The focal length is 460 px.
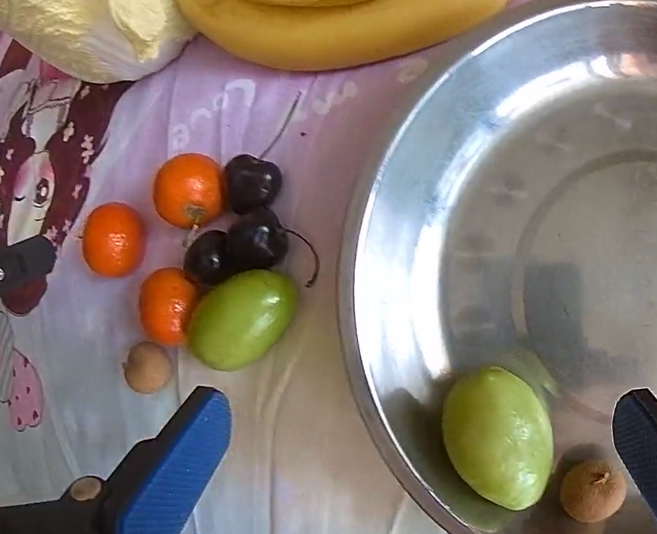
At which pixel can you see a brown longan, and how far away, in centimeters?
(592,490), 14.5 centimeters

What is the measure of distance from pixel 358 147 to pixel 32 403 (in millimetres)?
324

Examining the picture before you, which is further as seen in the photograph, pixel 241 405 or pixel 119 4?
pixel 241 405

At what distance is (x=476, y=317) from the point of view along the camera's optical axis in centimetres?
18.9

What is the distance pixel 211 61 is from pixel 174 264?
0.408 feet

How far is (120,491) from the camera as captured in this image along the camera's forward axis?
0.231 ft

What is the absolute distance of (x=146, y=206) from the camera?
0.269 meters

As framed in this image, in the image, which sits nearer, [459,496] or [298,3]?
[459,496]

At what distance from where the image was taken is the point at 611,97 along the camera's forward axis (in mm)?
169

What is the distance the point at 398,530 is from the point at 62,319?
0.865 feet

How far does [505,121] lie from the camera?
0.605 feet

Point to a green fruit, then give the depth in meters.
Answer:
(498, 438), 0.150 meters

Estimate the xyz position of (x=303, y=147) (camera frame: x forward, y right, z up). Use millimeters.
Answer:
(231, -14, 60)

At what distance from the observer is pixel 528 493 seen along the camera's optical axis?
0.489 feet

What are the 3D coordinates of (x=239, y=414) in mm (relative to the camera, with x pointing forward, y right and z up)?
(231, -49, -76)

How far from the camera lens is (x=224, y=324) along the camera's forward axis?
208 mm

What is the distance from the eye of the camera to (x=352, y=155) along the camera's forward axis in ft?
0.721

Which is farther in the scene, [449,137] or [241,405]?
[241,405]

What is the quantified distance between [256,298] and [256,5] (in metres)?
0.146
